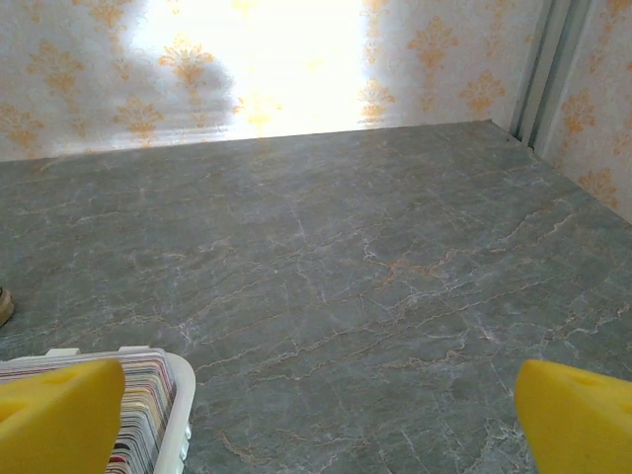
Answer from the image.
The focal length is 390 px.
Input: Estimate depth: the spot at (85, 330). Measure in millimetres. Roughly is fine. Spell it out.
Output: two hundred forty-seven millimetres
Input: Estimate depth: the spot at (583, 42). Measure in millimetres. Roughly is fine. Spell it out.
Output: four hundred eighteen millimetres
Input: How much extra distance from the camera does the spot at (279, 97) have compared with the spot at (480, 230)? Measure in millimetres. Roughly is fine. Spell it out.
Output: one hundred forty-nine millimetres
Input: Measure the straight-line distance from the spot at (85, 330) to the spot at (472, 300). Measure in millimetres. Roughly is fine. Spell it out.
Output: two hundred fifty-four millimetres
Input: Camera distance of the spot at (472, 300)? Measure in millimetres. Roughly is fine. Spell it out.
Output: two hundred fifty-six millimetres
